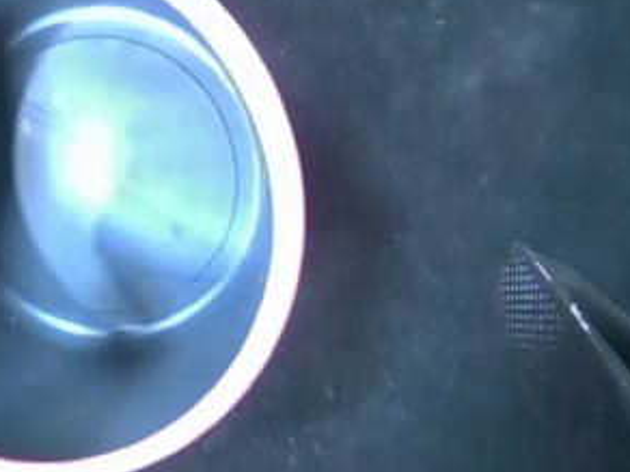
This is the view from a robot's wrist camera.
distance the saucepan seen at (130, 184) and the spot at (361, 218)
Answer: 2.0in
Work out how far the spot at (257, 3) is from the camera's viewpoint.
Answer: 5.6in
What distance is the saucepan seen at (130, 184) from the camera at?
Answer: 5.9in
